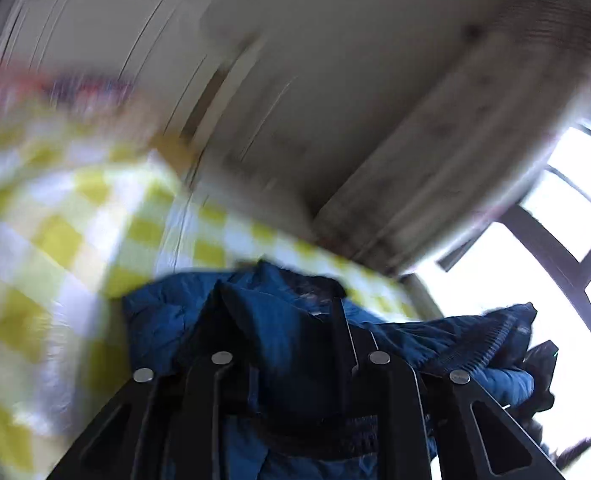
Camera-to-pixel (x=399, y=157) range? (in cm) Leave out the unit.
98
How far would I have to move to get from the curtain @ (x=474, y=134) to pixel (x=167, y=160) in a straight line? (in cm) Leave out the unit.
111
